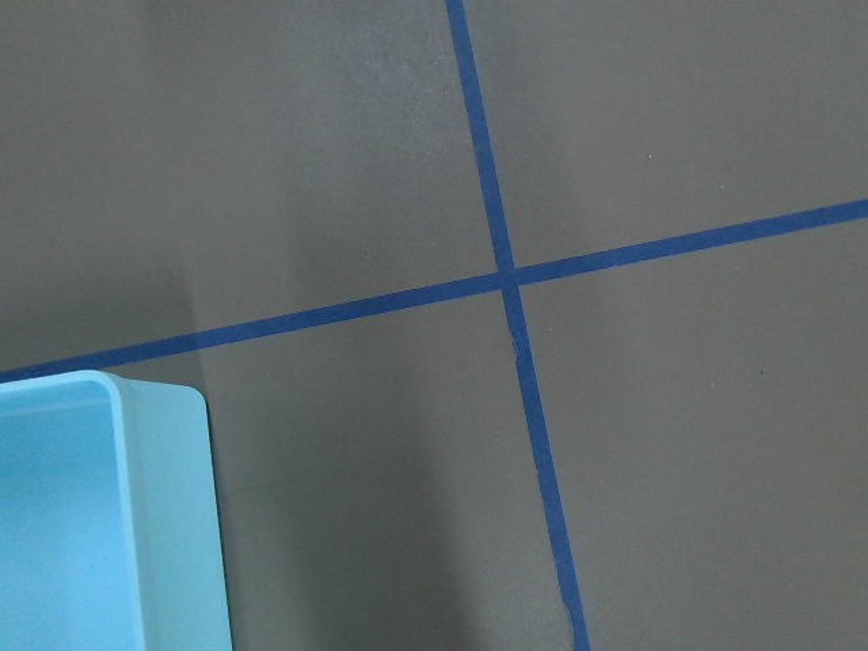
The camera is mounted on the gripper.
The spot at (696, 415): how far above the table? around 0.0 centimeters
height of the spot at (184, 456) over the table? around 4.0 centimeters
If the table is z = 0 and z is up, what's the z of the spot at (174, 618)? around 7.2 centimeters
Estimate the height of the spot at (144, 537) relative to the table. around 9.4 centimeters
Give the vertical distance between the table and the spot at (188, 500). around 4.2 centimeters
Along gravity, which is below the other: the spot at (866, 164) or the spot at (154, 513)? the spot at (866, 164)
